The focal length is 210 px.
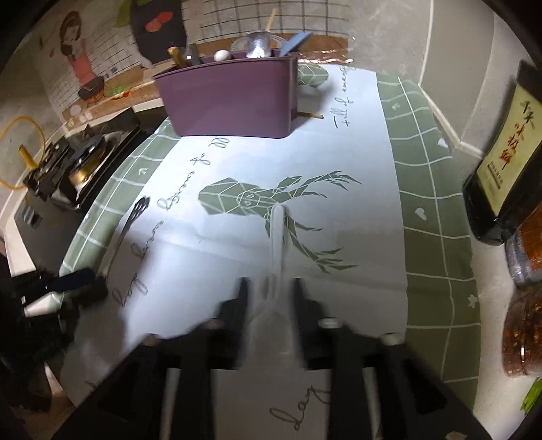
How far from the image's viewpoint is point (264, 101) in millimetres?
203

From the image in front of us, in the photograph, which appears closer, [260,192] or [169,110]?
[260,192]

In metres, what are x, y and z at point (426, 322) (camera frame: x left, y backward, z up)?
(-0.124, -0.118, -0.073)

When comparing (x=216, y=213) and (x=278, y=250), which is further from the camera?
(x=216, y=213)

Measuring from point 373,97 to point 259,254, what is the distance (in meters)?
0.32

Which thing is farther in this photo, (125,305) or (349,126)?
(349,126)

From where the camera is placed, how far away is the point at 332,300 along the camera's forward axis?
5.61 inches

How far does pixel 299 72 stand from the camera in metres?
0.28

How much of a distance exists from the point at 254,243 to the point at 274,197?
0.05 m

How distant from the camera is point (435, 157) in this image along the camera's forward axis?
180 mm

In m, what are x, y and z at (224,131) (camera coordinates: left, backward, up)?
(0.061, -0.252, 0.132)

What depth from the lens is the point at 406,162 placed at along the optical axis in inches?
8.08

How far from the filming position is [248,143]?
246 mm

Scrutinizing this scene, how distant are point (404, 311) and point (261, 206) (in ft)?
0.51

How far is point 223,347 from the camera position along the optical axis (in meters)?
0.07

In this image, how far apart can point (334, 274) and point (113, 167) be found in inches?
13.87

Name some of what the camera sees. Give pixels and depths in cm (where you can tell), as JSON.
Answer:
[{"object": "clear plastic spoon", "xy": [276, 257]}, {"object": "wooden stick", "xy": [310, 114], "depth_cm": 26.9}, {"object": "gas stove", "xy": [78, 169]}, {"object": "dark labelled bottle", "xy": [504, 162]}, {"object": "purple utensil holder", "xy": [230, 98], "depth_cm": 20.7}]

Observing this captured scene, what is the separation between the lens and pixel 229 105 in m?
0.21
